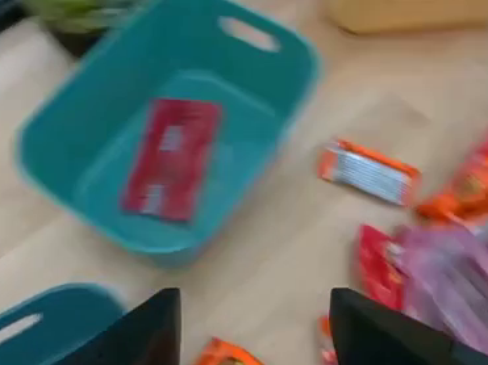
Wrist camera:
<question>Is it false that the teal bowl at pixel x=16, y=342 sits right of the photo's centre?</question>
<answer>yes</answer>
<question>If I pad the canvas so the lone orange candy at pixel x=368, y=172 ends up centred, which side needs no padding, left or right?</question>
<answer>left</answer>
